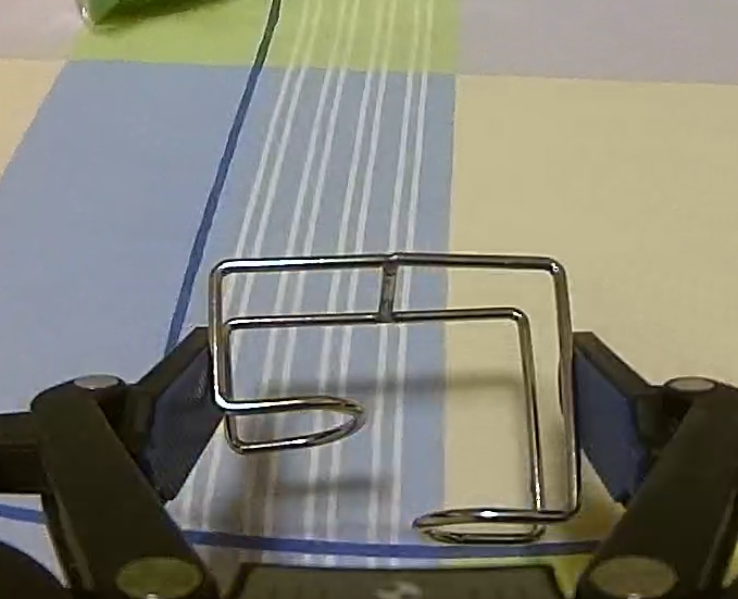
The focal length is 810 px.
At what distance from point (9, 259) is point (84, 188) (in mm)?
35

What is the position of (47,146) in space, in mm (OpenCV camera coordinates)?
(-109, -49, 256)

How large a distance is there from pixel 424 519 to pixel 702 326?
0.319 ft

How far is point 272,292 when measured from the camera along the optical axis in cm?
22.4

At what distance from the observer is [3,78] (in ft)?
0.904

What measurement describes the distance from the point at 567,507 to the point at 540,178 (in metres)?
0.110

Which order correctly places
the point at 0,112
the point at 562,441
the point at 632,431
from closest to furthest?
1. the point at 632,431
2. the point at 562,441
3. the point at 0,112

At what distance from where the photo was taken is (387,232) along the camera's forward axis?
0.781 ft

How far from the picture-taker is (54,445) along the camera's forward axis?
0.088 metres

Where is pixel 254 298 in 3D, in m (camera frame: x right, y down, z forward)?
(-0.031, 0.000, 0.223)

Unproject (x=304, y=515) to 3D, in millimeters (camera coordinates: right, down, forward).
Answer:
(-15, 51, 187)

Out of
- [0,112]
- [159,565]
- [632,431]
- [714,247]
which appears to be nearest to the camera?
[159,565]

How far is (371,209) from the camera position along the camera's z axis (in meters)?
0.242

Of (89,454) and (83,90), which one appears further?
(83,90)

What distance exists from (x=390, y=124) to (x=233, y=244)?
2.75 inches

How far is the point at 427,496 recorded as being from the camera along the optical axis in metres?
0.190

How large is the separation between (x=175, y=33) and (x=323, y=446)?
0.177m

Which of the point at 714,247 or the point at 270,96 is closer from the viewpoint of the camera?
the point at 714,247

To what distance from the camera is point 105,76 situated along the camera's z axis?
0.277m

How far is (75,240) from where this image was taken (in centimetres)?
23.4

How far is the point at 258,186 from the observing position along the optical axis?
24.7 cm

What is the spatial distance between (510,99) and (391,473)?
0.469ft
